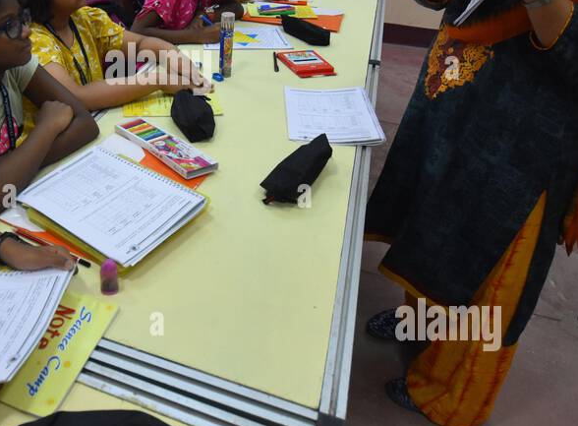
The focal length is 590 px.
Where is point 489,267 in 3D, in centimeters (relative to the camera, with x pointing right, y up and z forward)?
(46, -11, 160)

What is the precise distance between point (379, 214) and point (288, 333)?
0.86m

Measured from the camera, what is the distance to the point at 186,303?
1.03m

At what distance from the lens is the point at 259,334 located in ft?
3.28

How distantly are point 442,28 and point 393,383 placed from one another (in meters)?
1.06

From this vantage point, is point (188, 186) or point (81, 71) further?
point (81, 71)

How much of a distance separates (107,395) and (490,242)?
1030mm

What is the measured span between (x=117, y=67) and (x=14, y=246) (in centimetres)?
120

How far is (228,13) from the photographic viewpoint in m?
2.05

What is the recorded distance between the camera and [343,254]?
1.21 m

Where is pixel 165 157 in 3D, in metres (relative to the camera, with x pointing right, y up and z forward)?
(-0.30, 0.13, 1.38)

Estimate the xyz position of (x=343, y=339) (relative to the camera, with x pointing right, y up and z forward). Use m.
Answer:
(0.07, -0.19, 1.02)

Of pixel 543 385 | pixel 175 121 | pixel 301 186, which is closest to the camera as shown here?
pixel 301 186

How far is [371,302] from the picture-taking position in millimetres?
2293

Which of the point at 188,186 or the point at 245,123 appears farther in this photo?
the point at 245,123

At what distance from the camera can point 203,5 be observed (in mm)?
2479

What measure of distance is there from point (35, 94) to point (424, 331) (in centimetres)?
130

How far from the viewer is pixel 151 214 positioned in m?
1.16

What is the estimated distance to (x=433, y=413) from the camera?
1905 millimetres

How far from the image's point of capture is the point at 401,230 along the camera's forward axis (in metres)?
1.78

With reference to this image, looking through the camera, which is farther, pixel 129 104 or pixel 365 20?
pixel 365 20

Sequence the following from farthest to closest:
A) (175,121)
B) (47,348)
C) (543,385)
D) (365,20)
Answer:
1. (365,20)
2. (543,385)
3. (175,121)
4. (47,348)

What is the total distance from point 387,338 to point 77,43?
1.42 metres
